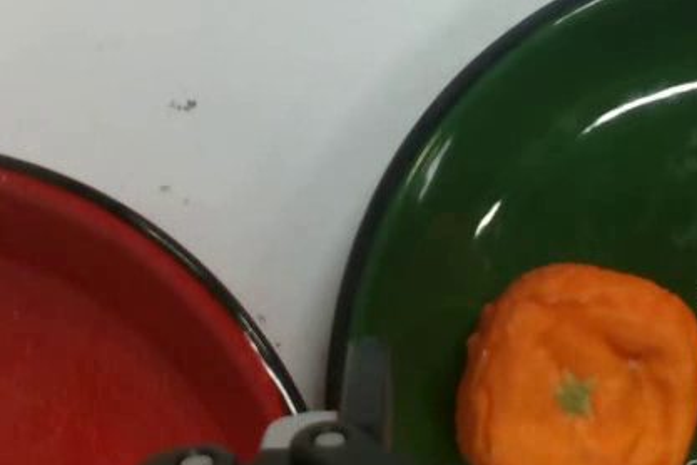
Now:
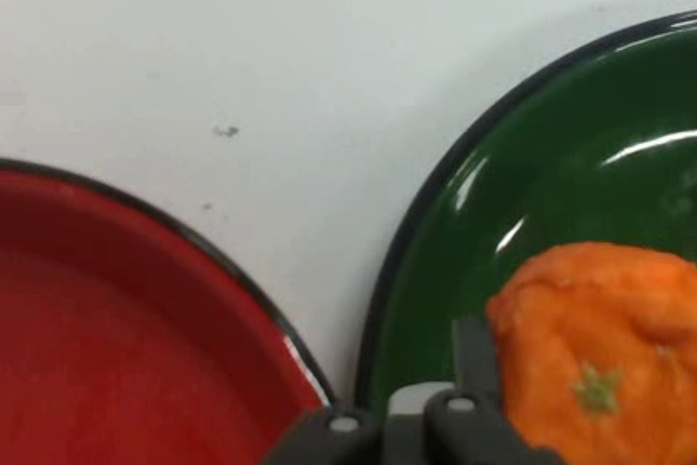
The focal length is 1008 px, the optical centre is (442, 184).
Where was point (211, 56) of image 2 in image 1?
[163, 23]
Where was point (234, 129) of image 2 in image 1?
[192, 102]
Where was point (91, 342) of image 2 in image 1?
[42, 342]
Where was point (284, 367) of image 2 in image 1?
[246, 366]
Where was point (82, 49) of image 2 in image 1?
[23, 22]
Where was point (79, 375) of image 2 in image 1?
[31, 379]
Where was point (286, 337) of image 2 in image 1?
[247, 334]
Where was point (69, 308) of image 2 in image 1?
[17, 307]
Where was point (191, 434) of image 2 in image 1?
[154, 439]
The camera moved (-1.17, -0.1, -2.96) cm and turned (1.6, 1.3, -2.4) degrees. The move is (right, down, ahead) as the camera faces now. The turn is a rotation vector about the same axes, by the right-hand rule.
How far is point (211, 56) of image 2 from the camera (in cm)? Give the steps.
In image 1: (163, 23)
Lens distortion: small
Without the rotation = (163, 23) rotated by (-1.6, -1.3, 2.4) degrees = (146, 39)
Disparity in x = 146 − 211 = -65 px
Pixels from centre = 146 − 442 = -296 px
Depth = (focal length × move right − pixels from centre × move ahead) ÷ disparity = (1008 × (-1.17) − (-296) × (-2.96)) ÷ (-65) = (-1179.36 − 876.16) ÷ (-65) = -2055.52 ÷ (-65) = 31.6 cm
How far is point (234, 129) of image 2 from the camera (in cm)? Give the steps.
In image 1: (192, 102)
Lens distortion: small
Without the rotation = (192, 102) rotated by (-1.6, -1.3, 2.4) degrees = (171, 119)
Disparity in x = 171 − 234 = -63 px
Pixels from centre = 171 − 442 = -271 px
Depth = (focal length × move right − pixels from centre × move ahead) ÷ disparity = (1008 × (-1.17) − (-271) × (-2.96)) ÷ (-63) = (-1179.36 − 802.16) ÷ (-63) = -1981.52 ÷ (-63) = 31.5 cm
